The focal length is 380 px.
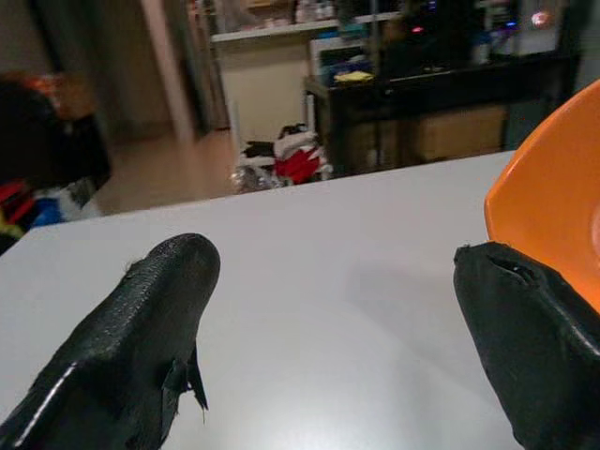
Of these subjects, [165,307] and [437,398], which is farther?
[437,398]

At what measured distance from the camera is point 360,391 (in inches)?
10.78

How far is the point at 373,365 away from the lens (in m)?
0.29

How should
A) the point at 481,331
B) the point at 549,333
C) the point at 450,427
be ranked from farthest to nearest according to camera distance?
1. the point at 450,427
2. the point at 481,331
3. the point at 549,333

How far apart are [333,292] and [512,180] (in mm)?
200

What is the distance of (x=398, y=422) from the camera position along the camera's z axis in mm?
250

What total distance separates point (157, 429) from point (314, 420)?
0.21 metres

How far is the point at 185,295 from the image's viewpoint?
7.9 centimetres

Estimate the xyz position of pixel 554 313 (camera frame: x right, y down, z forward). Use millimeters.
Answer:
(43, 15, 66)

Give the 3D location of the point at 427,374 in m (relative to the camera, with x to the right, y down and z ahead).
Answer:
(0.089, 0.109, 0.279)

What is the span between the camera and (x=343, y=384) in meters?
0.28

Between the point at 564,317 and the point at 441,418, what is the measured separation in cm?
21.9

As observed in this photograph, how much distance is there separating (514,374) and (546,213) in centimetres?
18.2

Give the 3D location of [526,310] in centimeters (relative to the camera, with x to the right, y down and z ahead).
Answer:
(4.1, 1.6, 7.2)

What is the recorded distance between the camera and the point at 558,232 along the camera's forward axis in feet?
0.74

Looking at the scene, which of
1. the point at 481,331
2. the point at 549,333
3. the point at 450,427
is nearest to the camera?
the point at 549,333

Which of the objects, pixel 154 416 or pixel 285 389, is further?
pixel 285 389

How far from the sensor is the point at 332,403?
0.877ft

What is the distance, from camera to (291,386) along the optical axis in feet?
0.93

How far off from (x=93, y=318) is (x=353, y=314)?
0.977 feet

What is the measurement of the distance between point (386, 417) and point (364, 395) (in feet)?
0.07

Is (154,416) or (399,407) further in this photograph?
(399,407)

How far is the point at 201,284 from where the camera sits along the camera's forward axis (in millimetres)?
89
